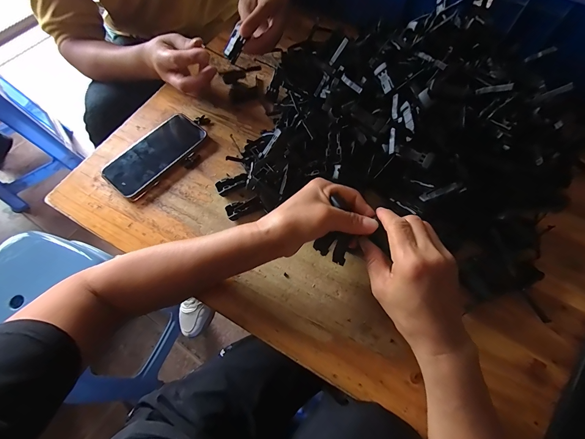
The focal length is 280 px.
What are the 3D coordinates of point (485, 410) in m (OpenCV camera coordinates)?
(0.157, 0.155, 0.230)

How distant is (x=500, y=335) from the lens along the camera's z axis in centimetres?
31.4

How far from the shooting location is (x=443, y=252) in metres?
0.241

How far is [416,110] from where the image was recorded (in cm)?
32.8

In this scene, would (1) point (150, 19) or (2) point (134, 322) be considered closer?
(1) point (150, 19)

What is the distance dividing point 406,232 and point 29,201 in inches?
58.02

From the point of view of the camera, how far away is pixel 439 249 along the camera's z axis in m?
0.241

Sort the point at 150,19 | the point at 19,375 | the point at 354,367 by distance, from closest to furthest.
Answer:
the point at 19,375 < the point at 354,367 < the point at 150,19

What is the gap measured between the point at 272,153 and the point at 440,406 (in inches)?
12.16

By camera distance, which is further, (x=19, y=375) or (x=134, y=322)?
(x=134, y=322)

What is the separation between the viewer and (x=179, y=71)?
0.386 m

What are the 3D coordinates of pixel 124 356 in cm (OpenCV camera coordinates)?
(-56.1, 45.7, 94.5)

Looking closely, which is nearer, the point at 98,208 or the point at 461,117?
the point at 461,117

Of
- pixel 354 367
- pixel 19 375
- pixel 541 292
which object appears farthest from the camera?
pixel 541 292

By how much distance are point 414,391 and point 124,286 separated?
314 millimetres

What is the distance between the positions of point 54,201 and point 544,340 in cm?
63.2

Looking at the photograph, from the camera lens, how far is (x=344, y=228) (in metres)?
0.271

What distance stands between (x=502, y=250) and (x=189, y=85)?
1.480 ft

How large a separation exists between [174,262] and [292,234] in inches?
4.92

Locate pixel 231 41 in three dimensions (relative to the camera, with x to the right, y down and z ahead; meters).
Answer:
(-0.081, -0.239, 0.379)

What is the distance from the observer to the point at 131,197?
1.249 feet

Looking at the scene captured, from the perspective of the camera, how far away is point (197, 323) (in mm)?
708

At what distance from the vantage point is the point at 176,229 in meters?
0.368
